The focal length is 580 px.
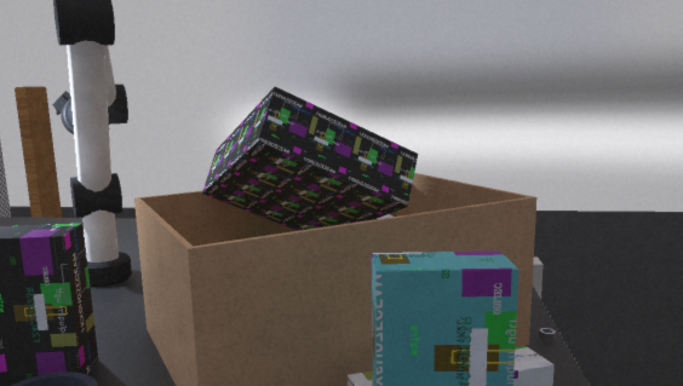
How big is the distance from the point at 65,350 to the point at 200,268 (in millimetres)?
218

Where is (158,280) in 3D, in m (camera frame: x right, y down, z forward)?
(-0.195, 0.093, 0.602)

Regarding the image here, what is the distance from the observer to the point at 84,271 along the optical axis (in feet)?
1.973

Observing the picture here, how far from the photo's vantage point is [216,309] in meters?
0.481

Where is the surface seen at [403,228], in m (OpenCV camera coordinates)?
(0.059, 0.034, 0.563)

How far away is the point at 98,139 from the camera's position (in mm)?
823

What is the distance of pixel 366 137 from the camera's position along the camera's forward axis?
598mm

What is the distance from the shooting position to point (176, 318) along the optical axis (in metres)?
0.537

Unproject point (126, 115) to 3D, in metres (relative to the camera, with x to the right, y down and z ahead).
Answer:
(-0.344, -0.124, 0.908)

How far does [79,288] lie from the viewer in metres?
0.585

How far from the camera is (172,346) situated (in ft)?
1.871

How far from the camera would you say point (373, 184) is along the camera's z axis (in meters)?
0.588

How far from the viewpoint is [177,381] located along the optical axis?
56.8 cm

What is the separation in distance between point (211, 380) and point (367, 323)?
0.518ft
